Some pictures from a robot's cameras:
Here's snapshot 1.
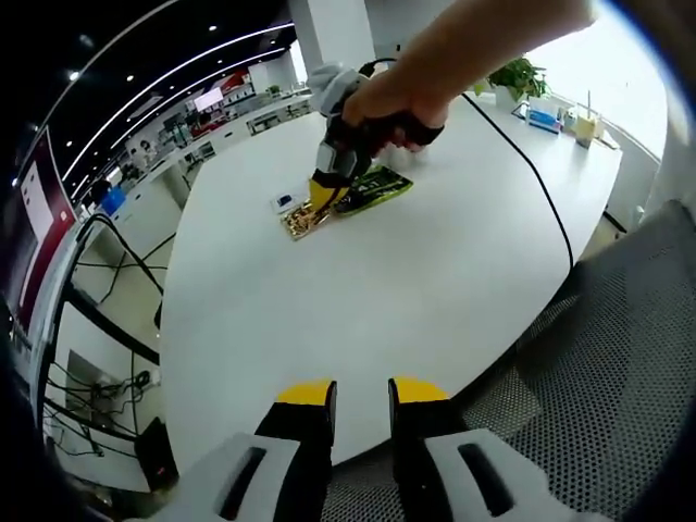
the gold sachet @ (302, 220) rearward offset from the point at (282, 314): 8.7 cm.
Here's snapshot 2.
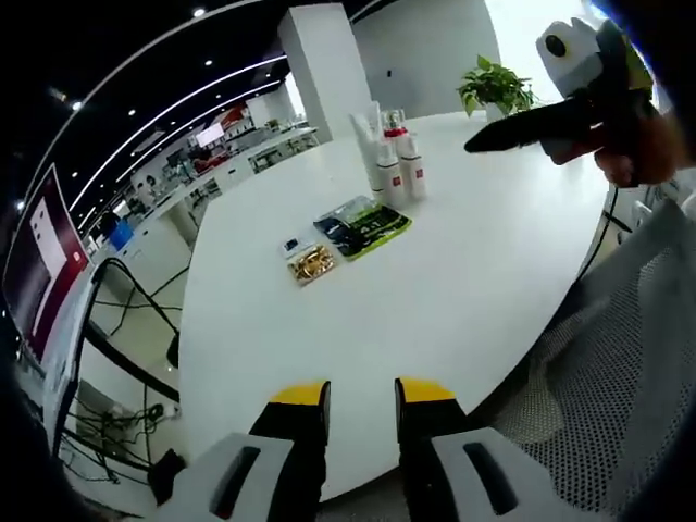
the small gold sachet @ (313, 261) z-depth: 31.6 cm.
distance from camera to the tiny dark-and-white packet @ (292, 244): 36.5 cm.
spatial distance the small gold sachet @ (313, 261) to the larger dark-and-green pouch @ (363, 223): 10.3 cm.
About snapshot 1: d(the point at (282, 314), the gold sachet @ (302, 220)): 13.8 cm.
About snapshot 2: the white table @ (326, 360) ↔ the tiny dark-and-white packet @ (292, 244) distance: 22.3 cm.
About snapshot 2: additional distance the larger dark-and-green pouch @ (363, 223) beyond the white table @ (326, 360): 15.2 cm.
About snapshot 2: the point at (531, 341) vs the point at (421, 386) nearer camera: The point at (421, 386).
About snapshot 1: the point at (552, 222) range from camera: 22.1 cm.
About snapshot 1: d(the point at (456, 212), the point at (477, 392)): 20.1 cm.
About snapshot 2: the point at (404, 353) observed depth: 19.1 cm.
